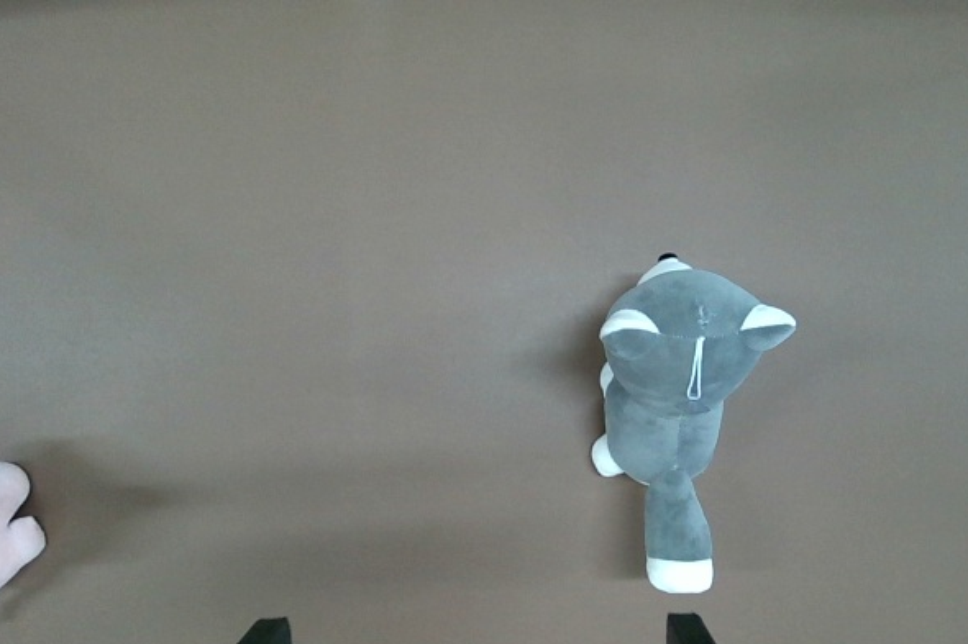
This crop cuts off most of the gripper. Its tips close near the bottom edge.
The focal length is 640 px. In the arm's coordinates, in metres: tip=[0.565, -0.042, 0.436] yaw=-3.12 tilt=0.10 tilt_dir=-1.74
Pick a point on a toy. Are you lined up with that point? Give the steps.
Toy: at (684, 336)
Spot straight below the gripper: (498, 450)
Gap right in the image ≈ 0.134 m
Gap up in the image ≈ 0.094 m
Image right, in the arm's axes = (cos(yaw), sin(yaw)) = (cos(-3.12), sin(-3.12)) = (-1.000, -0.022)
Image up, in the arm's axes = (-sin(yaw), cos(yaw)) = (0.022, -1.000)
Move = gap right · image right + gap up · image up = 0.134 · (-1.000, -0.022) + 0.094 · (0.022, -1.000) = (-0.132, -0.097) m
Target = tip + move = (0.565, -0.042) + (-0.132, -0.097) = (0.433, -0.139) m
Distance to move = √((-0.132)² + (-0.097)²) = 0.164 m
Lined up (within 0.02 m)? 0.164 ≥ 0.02, so no
